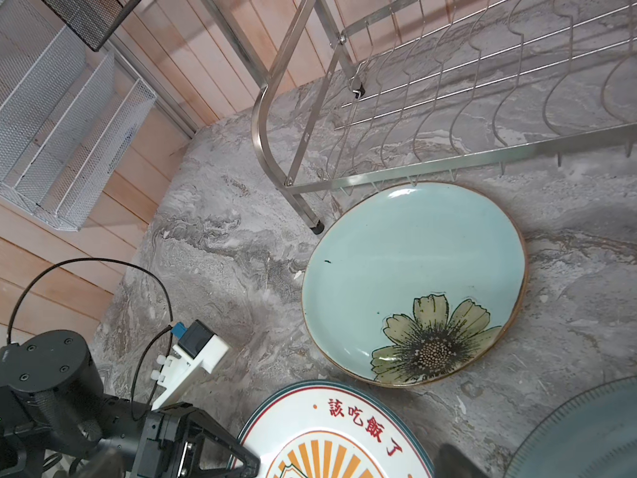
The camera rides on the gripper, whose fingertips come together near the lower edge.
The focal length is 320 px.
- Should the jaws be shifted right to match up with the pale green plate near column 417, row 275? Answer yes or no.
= yes
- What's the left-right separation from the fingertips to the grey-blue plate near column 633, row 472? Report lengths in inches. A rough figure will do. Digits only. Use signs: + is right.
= +8
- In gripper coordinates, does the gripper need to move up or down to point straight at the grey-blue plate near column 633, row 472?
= down
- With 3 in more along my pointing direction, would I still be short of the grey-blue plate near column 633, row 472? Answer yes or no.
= no
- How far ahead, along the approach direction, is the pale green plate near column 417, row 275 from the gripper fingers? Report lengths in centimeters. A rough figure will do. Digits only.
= 22
